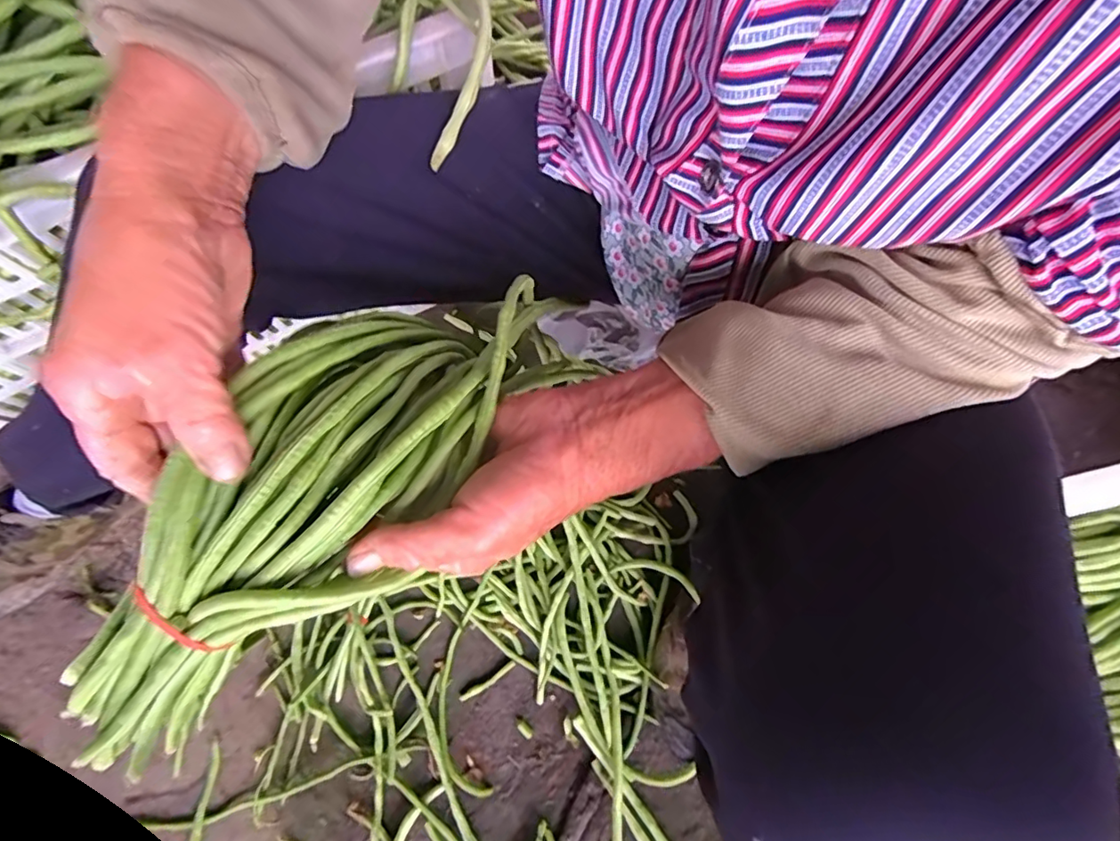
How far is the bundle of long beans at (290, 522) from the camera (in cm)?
25.1
